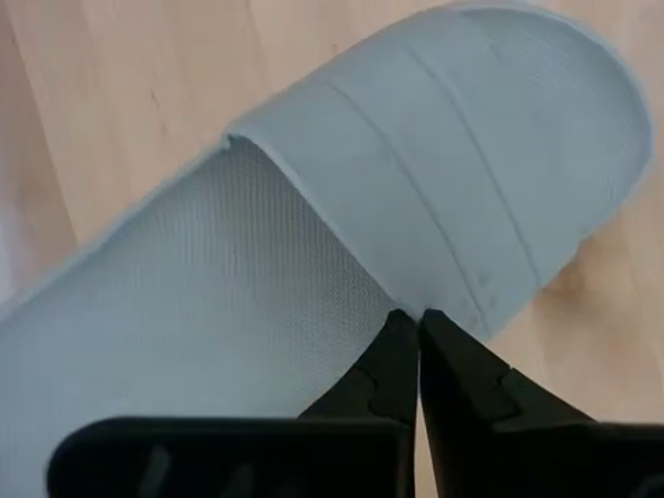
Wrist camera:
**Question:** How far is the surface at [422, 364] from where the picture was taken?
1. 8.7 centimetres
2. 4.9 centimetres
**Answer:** 1.

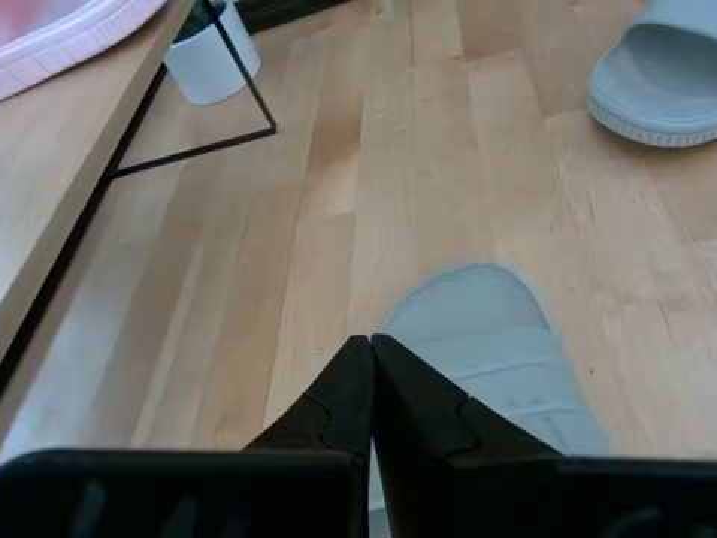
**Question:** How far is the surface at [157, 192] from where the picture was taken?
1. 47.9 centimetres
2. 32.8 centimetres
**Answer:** 1.

